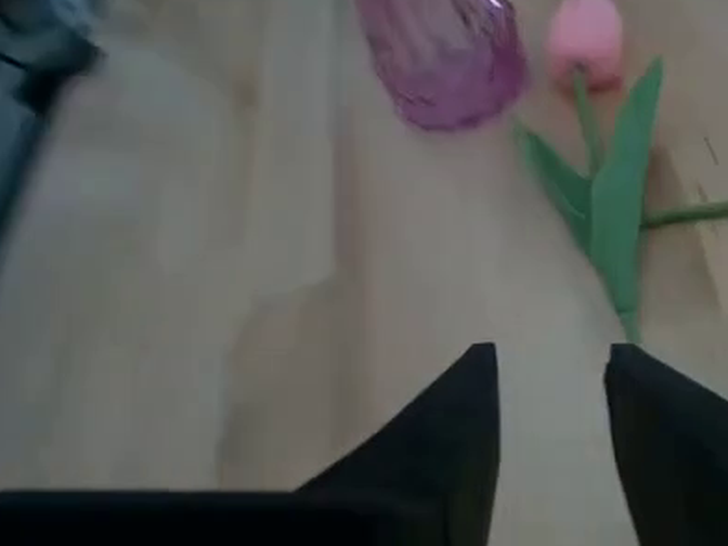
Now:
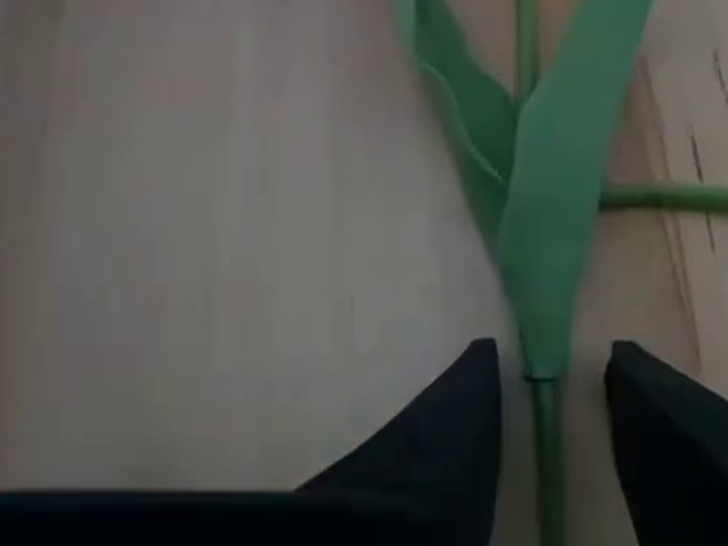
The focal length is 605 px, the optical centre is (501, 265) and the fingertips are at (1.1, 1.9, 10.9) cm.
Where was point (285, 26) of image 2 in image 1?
[468, 176]
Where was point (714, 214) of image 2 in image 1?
[717, 219]
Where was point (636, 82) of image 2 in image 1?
[660, 161]
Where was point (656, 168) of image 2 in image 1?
[680, 204]
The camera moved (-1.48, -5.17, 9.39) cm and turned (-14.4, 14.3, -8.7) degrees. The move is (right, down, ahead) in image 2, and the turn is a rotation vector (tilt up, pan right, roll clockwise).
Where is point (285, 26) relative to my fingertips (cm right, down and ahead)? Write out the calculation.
Same point in image 1: (468, 176)
Lens distortion: too large to triangulate
Depth by eye ≈ 13.1 cm
Right of the camera = (x - centre x) · depth / focal length = (285 - 501) · 13.1 / 605 = -4.7 cm
Down from the camera = (y - centre y) · depth / focal length = (26 - 265) · 13.1 / 605 = -5.2 cm
Offset = (right, down, depth) - fingertips = (-4.7, -5.2, 13.1) - (1.1, 1.9, 10.9) = (-5.8, -7.1, 2.2) cm
Between the fingers? no
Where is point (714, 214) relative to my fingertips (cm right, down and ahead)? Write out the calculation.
Same point in image 1: (717, 219)
Lens distortion: small
Corrected for the turn = (717, 219) rotated by (14.4, -14.3, 8.7) degrees = (579, 89)
Shift in x = 579 - 714 = -135 px
Pixels from centre = 579 - 501 = 78 px
Depth = (focal length · move right - pixels from centre · move ahead) / shift = (605 · (-1.48) - 78 · 9.39) / (-135) = (-895.4 - 732.42) / (-135) = -1627.82 / (-135) = 12.1 cm
Right of the camera = (x - centre x) · depth / focal length = (714 - 501) · 12.1 / 605 = 4.3 cm
Down from the camera = (y - centre y) · depth / focal length = (214 - 265) · 12.1 / 605 = -1.0 cm
Offset = (right, down, depth) - fingertips = (4.3, -1.0, 12.1) - (1.1, 1.9, 10.9) = (3.2, -2.9, 1.2) cm
Between the fingers? no
